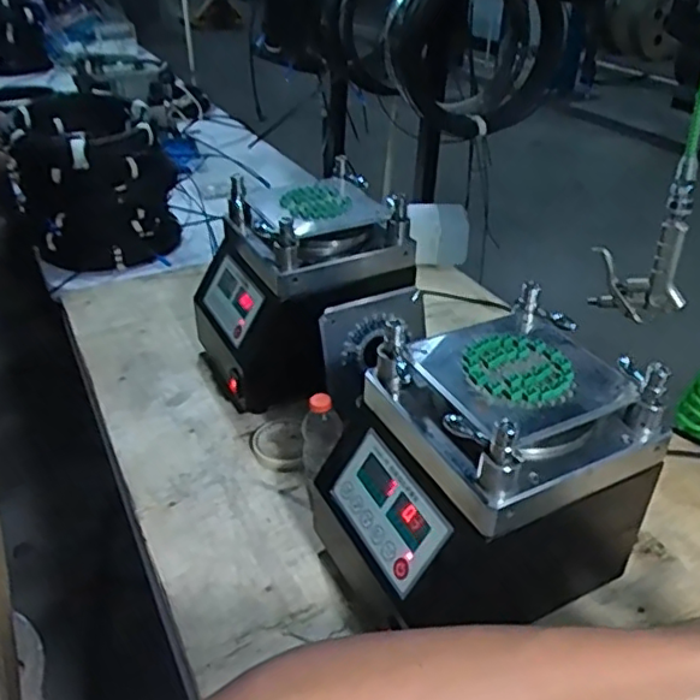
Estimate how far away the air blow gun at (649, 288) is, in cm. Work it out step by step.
Opposite edges: (667, 219), (667, 313)
Real span ≈ 9.8 cm
Apparent span = 313 - 219 = 94 px
Focal length ≈ 690 px
Distance = focal length * real span / apparent span = 690 * 9.8 / 94 = 71.9 cm
